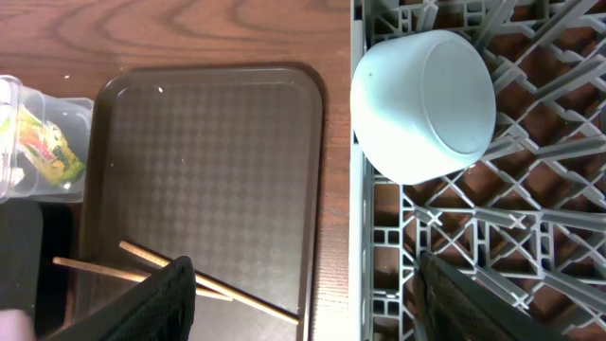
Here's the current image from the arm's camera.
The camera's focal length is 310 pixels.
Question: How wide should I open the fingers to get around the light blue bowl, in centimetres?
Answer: 11.0 cm

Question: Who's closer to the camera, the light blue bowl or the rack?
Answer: The light blue bowl

